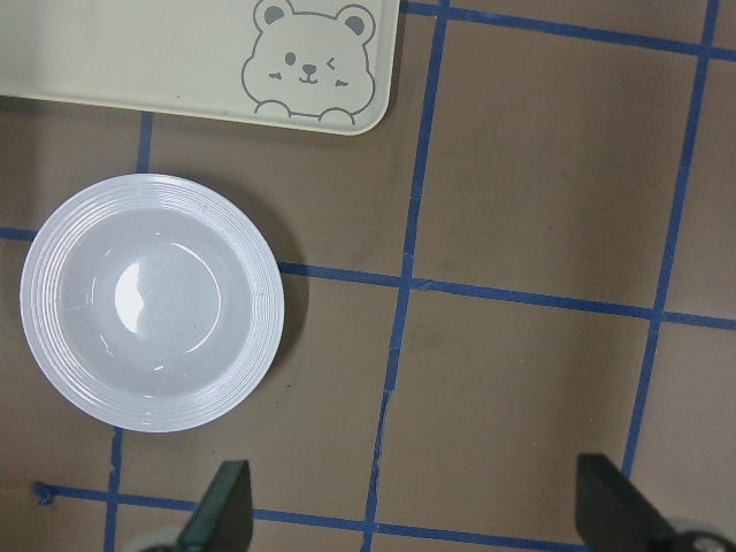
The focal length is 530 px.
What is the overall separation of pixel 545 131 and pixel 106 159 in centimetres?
38.9

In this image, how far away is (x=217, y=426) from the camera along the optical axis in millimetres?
501

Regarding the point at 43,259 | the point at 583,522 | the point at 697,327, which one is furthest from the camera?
the point at 697,327

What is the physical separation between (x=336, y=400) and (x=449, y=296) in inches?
5.64

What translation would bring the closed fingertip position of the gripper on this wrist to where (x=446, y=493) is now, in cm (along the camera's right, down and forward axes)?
(6.1, 15.1, 35.2)

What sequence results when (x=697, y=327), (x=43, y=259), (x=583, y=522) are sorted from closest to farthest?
(x=583, y=522) < (x=43, y=259) < (x=697, y=327)

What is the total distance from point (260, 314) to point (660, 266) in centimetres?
36.6

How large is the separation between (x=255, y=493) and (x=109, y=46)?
0.423 meters

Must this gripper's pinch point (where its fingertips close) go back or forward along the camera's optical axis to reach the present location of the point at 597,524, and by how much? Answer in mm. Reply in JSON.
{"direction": "back", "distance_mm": 28}

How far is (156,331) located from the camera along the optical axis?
0.482 m

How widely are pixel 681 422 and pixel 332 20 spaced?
491mm

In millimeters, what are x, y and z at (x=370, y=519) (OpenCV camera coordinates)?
(0, 234, 514)

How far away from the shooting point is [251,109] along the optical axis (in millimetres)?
466

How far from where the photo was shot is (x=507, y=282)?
1.610ft

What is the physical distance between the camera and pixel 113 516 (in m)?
0.508

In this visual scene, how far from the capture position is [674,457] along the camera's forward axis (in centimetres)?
51.4

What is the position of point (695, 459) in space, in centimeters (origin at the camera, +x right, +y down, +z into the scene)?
(31.4, 17.7, 51.5)

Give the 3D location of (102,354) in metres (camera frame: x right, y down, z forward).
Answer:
(-0.236, 0.069, 0.472)

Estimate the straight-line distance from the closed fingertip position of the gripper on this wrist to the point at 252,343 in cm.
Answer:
32.8

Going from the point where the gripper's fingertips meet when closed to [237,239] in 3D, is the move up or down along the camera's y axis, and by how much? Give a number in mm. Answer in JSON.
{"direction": "up", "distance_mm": 88}

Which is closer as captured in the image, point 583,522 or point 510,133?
point 583,522

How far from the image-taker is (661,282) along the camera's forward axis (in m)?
0.494

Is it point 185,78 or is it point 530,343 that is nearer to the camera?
point 185,78

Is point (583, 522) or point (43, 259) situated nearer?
point (583, 522)

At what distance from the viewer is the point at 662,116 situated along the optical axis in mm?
477

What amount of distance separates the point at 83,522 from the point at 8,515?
2.82 inches

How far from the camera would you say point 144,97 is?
0.463m
